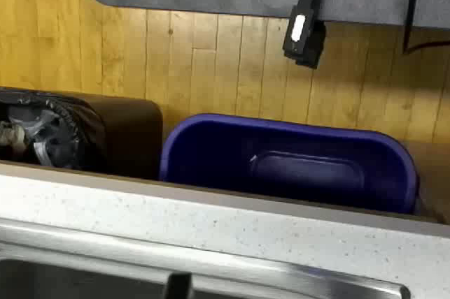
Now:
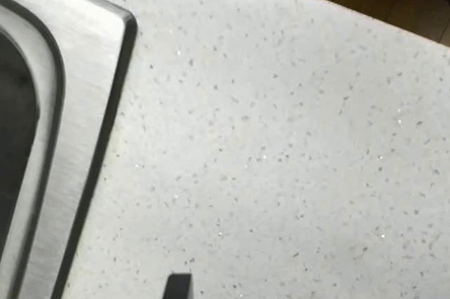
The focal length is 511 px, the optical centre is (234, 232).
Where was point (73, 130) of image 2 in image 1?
out of view
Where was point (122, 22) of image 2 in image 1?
[398, 292]
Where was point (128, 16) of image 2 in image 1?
[402, 287]
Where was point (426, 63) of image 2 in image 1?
out of view
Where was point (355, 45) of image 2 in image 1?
out of view
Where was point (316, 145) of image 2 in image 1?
out of view
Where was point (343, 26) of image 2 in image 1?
out of view
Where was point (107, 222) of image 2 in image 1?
out of view
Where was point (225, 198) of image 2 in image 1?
out of view
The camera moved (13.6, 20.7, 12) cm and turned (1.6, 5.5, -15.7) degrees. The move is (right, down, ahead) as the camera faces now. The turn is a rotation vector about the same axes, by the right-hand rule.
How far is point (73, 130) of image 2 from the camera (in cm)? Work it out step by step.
Match in image 1: out of view, so can't triangulate
Estimated depth ≈ 31.1 cm
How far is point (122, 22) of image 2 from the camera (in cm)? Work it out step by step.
Match in image 1: (398, 292)
Lens distortion: small
Without the rotation = (398, 292) rotated by (-1.6, -5.5, 15.7) degrees = (323, 340)
Parallax in y = 340 - 22 = 318 px
Pixels from centre = 340 - 232 = 108 px
Depth = (focal length · move down - pixels from centre · move ahead) / parallax = (511 · 20.7 - 108 · 12) / 318 = (10577.7 - 1296) / 318 = 9281.7 / 318 = 29.2 cm
